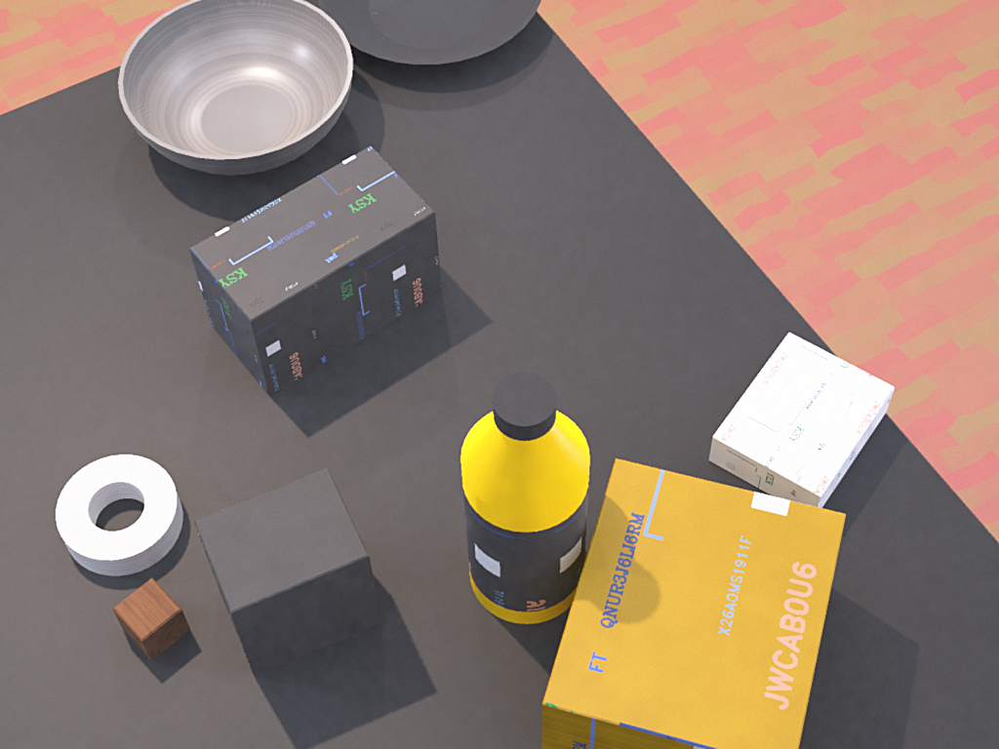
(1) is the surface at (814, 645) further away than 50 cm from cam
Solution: yep
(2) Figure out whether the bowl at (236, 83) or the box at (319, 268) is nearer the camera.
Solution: It looks like the box is nearer.
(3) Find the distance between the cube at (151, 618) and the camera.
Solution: The camera is 85.0 cm from the cube at (151, 618).
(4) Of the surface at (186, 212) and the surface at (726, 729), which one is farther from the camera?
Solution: The surface at (186, 212) is further away.
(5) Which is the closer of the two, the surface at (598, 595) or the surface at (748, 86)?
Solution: Pretty sure it's the surface at (598, 595).
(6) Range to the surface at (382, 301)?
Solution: The depth is 96.6 cm.
